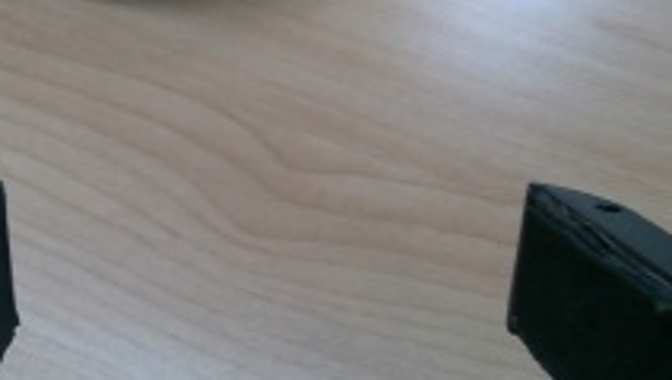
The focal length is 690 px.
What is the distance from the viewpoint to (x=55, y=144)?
18.8 centimetres

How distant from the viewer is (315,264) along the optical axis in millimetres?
179

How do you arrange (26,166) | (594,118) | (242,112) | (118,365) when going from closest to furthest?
(118,365), (26,166), (242,112), (594,118)

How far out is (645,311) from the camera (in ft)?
0.257

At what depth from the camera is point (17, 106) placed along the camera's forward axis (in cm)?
19.3

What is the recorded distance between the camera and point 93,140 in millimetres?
190

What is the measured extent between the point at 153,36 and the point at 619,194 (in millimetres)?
147

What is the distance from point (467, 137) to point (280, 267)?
7.3cm

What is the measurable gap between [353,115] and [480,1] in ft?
0.249

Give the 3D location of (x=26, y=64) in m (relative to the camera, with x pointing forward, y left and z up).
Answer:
(0.203, 0.097, 0.040)

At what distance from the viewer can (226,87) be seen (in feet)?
0.693

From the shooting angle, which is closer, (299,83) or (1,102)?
(1,102)

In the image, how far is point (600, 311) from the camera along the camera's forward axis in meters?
0.085

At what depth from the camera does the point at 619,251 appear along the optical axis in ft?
0.277

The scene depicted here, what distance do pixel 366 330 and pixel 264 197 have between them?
1.77 inches

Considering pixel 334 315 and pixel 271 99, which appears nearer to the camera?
pixel 334 315

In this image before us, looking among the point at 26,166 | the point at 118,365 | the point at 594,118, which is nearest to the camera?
the point at 118,365

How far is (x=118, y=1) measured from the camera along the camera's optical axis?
0.747ft

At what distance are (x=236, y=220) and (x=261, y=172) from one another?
0.059 ft

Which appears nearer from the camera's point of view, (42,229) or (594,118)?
(42,229)

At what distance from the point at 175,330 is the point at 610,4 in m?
0.196

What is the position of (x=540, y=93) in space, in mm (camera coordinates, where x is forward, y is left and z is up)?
(231, -62, 30)

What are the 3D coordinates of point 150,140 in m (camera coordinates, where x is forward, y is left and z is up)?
(0.194, 0.054, 0.014)
